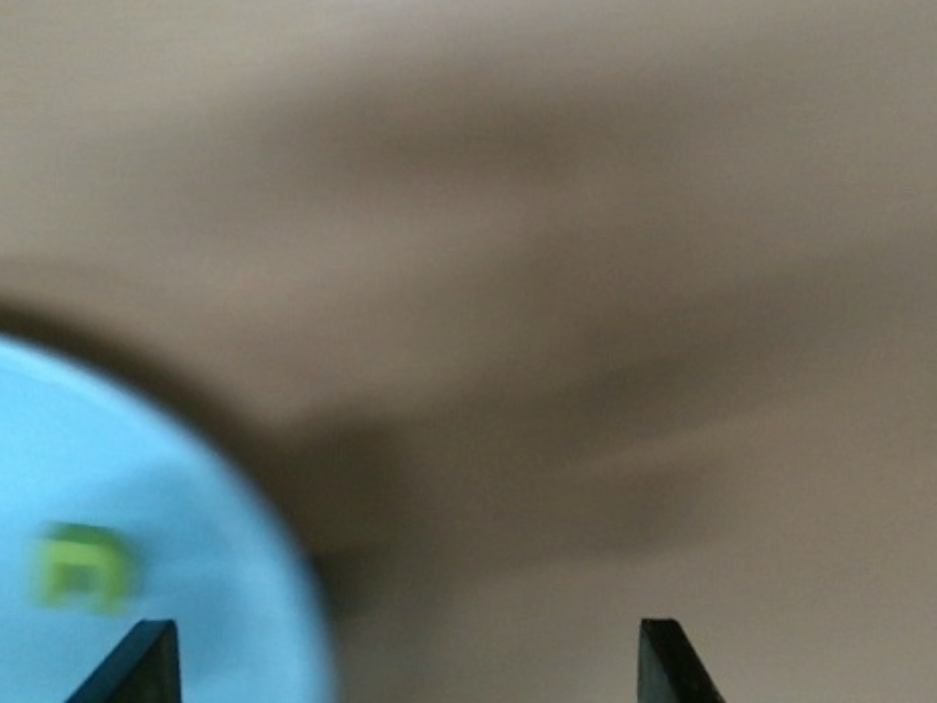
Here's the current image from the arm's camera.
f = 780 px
- the blue plate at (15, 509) from fingertips, gripper axes: Left 10.9cm, up 1.4cm, forward 4.4cm.
